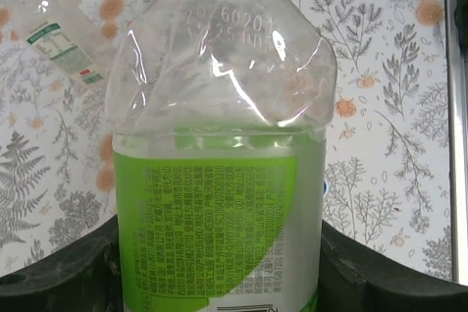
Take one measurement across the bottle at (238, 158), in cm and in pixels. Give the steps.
Actual span: about 4.7 cm
Opposite edges: (115, 158), (324, 158)
Span in pixels = 324 - 115 = 209 px
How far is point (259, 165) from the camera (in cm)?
7.9
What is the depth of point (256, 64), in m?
0.08
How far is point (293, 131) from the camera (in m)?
0.08
